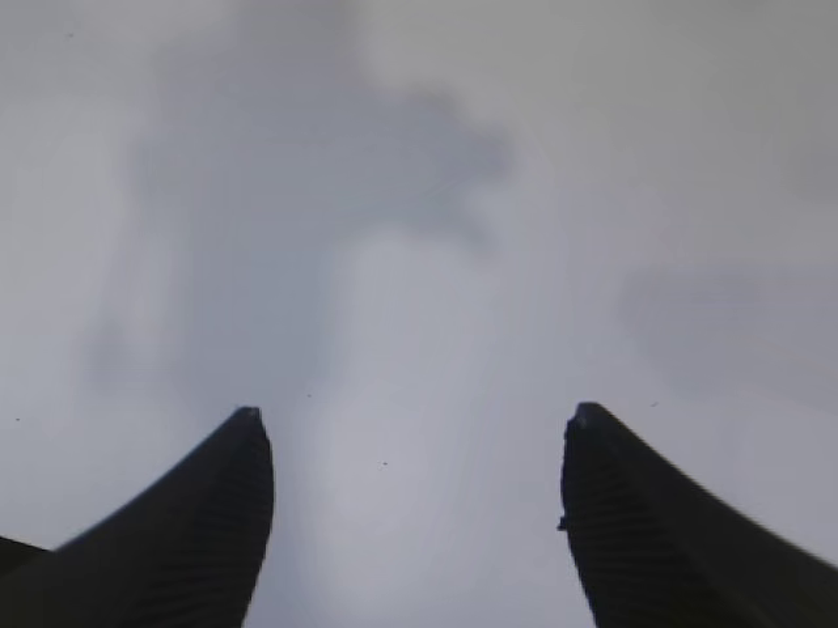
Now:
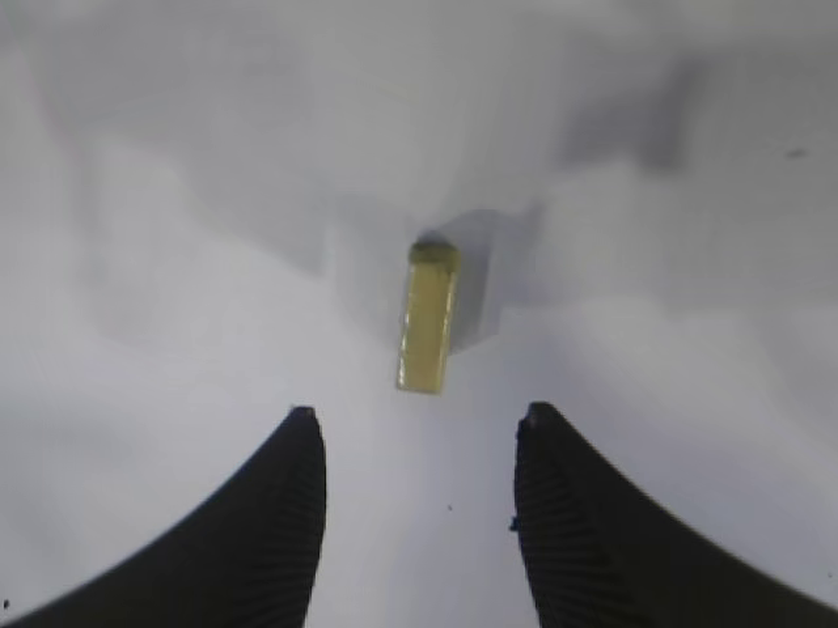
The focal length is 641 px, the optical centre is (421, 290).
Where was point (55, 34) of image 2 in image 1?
out of view
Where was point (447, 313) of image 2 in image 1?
out of view
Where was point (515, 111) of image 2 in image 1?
out of view
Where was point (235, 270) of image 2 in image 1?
out of view
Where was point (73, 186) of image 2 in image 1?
out of view
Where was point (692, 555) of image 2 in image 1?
on the gripper
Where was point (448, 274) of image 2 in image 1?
out of view
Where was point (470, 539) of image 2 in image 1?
[75, 68]
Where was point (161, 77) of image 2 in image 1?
out of view
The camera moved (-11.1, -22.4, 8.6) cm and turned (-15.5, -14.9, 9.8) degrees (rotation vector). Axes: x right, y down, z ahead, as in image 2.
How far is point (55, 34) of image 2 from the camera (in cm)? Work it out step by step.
In image 1: out of view, so can't triangulate
Depth by eye ≈ 16.3 cm
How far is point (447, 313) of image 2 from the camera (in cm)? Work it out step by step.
In image 1: out of view, so can't triangulate
Depth by eye ≈ 14.8 cm
